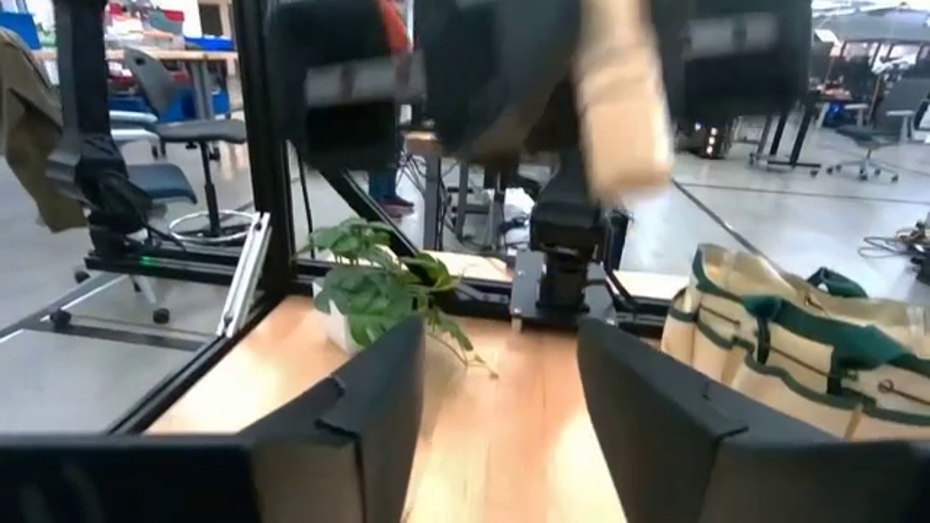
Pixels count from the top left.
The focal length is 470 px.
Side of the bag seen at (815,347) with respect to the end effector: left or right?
right

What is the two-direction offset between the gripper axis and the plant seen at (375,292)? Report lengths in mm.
left 90 mm, then down 121 mm

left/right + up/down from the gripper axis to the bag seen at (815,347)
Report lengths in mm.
right 233 mm, then down 116 mm

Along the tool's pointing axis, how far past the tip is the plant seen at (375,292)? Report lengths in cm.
approximately 28.9 cm

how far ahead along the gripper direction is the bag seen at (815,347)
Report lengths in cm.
approximately 18.6 cm

